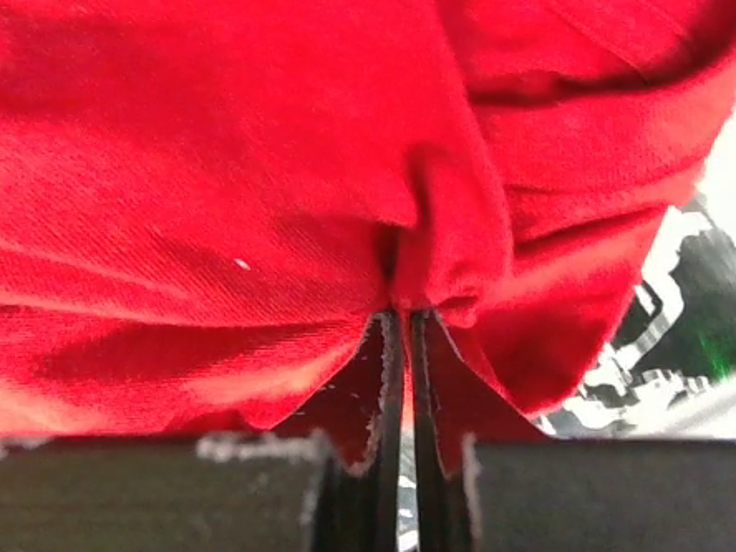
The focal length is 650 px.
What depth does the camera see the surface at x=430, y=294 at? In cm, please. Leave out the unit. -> 13.5
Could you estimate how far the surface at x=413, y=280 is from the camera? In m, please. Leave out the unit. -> 0.135
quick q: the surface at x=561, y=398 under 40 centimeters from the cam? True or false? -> True.
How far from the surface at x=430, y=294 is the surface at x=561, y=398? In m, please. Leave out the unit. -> 0.058
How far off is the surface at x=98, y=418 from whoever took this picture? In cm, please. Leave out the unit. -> 15.1
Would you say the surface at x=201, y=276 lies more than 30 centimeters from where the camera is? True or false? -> False.
